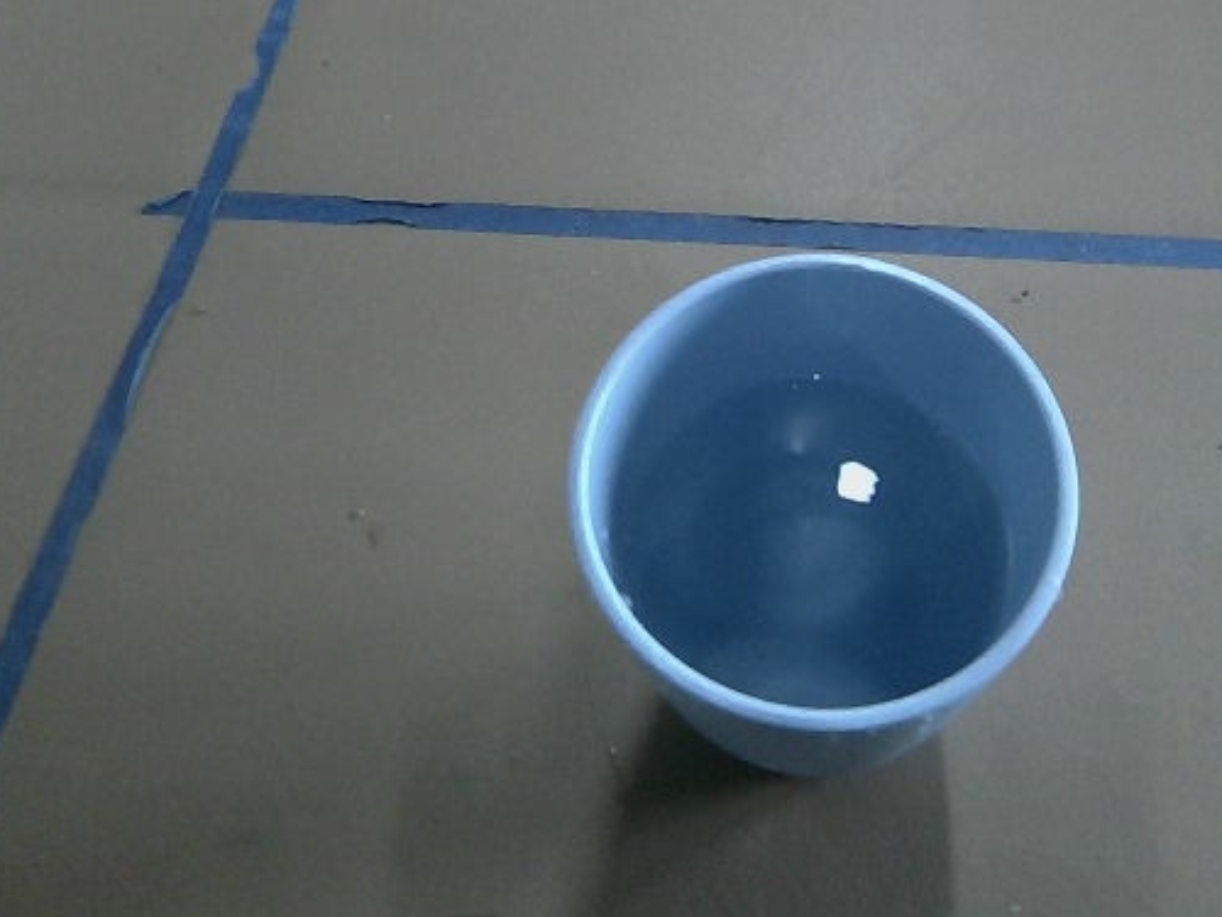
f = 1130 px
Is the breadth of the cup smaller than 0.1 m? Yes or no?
Yes
